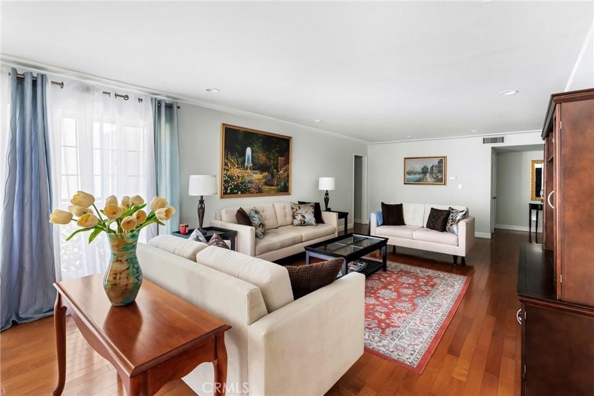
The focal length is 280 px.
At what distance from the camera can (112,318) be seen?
1.25m

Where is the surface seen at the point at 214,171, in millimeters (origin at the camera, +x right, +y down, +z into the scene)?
(-1232, -398, 4223)

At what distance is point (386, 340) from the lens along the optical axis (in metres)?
2.29

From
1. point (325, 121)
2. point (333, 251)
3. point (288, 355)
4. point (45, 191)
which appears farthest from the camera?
point (325, 121)

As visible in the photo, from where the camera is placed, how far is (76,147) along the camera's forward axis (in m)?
2.92

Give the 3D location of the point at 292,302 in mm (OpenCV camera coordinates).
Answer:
(-26, 542, 1472)

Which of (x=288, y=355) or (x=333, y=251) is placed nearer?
(x=288, y=355)

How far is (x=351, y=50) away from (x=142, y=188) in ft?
9.15

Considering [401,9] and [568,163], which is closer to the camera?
[568,163]

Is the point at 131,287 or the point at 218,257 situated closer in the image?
the point at 131,287

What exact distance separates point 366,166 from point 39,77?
22.2ft

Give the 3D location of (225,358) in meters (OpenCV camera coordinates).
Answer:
(-0.30, 0.67, 1.19)

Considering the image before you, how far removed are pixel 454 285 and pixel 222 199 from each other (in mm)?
3363

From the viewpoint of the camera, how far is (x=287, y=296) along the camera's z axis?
1.47 metres

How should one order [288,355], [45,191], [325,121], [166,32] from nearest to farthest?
[288,355] < [166,32] < [45,191] < [325,121]

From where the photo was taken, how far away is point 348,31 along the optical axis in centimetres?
199

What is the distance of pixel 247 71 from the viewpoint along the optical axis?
9.12ft

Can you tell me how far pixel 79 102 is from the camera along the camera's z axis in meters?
2.93

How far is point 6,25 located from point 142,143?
153 centimetres

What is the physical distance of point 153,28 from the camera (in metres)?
2.00

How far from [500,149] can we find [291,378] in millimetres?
7334

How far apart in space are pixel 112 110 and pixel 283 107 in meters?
2.13

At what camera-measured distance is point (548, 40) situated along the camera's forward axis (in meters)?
2.08
